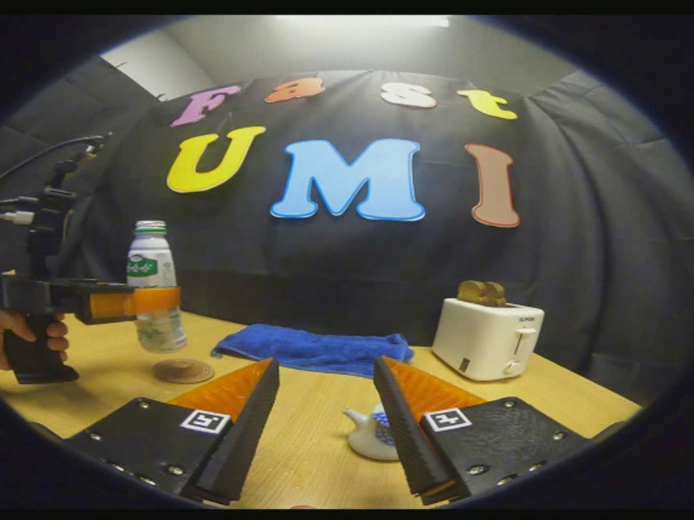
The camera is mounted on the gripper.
Query: Check whether the distance from the camera to the desk at (309, 448) is below 10 cm. Yes or no?
Result: no
Query: the depth at the teapot at (376, 432)? I need it in cm. Number only.
Result: 17.3
Query: Need the farther of the spot at (435, 159) and the spot at (216, 393) from the camera.
Result: spot at (435, 159)
Query: Which sits closer to the camera, the spot at (425, 362) or the spot at (424, 321), in this frame?
Result: spot at (425, 362)
Query: Depth to the spot at (199, 282), please. I need it in cm. Number only.
Result: 63.1
Query: Distance of the spot at (199, 282) relative to the desk at (309, 448)? I need it in cm. Number only.
Result: 59.6
Query: Does the camera see the spot at (405, 356) from a shorter distance than the spot at (90, 316)? Yes or no?
Result: no
